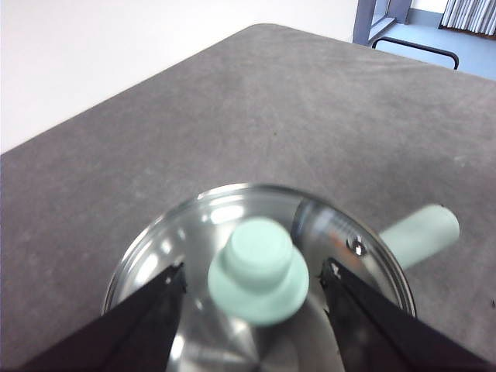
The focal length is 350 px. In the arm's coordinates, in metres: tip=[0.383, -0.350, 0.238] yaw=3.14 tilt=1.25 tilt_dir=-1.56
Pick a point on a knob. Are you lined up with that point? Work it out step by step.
Knob: at (258, 269)
Where the gripper would land if lowered vertically: (259, 319)
Offset right in the picture: about 0.001 m
Offset up in the picture: about 0.011 m
Picture right, in the arm's axes = (cos(yaw), sin(yaw)) = (cos(3.14), sin(3.14)) = (-1.000, 0.002)
Picture up, in the arm's axes = (-sin(yaw), cos(yaw)) = (-0.002, -1.000)
Move = offset right * picture right + offset up * picture up = 0.001 * (-1.000, 0.002) + 0.011 * (-0.002, -1.000) = (-0.001, -0.011) m
New position = tip + move = (0.383, -0.350) + (-0.001, -0.011) = (0.382, -0.361) m
Distance to move = sqrt((-0.001)^2 + (-0.011)^2) = 0.011 m
Lined up (within 0.02 m)? 0.011 < 0.02, so yes
